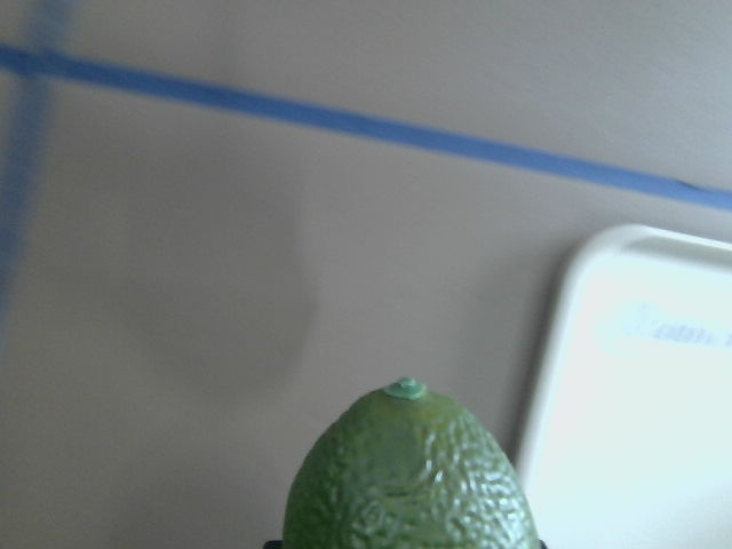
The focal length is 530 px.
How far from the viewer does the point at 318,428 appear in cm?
24.5

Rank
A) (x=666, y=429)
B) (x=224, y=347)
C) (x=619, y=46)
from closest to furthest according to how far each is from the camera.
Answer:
(x=224, y=347) → (x=619, y=46) → (x=666, y=429)

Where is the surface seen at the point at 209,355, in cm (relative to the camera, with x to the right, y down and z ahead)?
(-6.9, 3.4, 23.4)

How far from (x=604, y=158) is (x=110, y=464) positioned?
0.878ft

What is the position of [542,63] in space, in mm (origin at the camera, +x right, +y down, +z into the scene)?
(82, -100, 249)

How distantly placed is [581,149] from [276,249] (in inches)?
6.03

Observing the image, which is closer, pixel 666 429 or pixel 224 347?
pixel 224 347

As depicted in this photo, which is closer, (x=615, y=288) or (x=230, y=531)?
(x=230, y=531)

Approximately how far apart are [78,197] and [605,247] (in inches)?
9.37

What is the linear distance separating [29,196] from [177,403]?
0.345ft

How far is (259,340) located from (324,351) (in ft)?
0.10

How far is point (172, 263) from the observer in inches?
8.95

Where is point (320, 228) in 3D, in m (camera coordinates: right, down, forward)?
(-0.020, -0.022, 0.237)

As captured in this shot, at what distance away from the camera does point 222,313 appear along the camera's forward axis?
0.765 feet

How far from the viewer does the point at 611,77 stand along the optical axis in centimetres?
25.6

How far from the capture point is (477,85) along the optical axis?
0.800 ft

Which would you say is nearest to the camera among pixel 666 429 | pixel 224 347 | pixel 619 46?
pixel 224 347

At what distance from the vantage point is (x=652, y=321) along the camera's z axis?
270 mm

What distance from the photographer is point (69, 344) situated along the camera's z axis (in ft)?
0.73

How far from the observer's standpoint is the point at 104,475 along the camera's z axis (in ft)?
0.76

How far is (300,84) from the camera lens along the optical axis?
0.23 m

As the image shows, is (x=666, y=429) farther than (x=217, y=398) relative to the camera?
Yes
